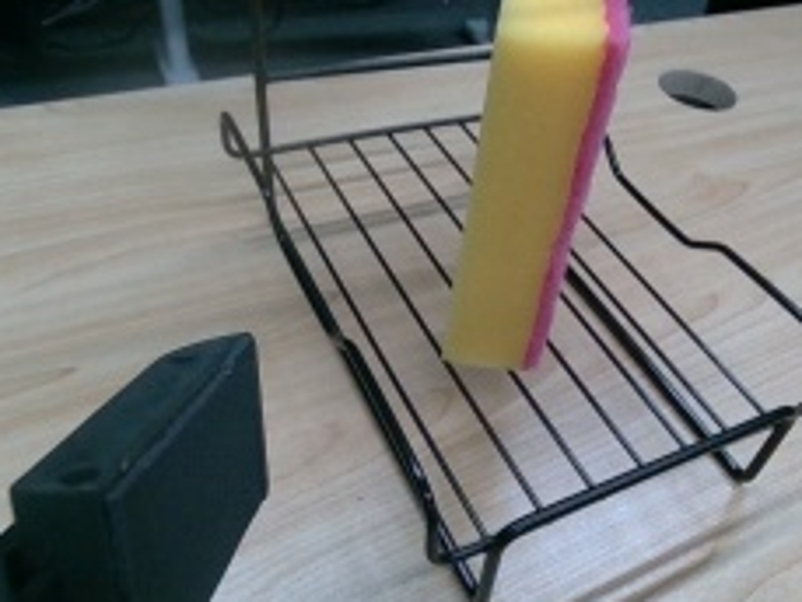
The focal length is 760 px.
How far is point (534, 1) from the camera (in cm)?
17.3
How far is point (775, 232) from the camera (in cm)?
37.6
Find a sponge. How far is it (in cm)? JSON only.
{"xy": [534, 162], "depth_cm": 18.4}
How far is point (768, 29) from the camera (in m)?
0.553
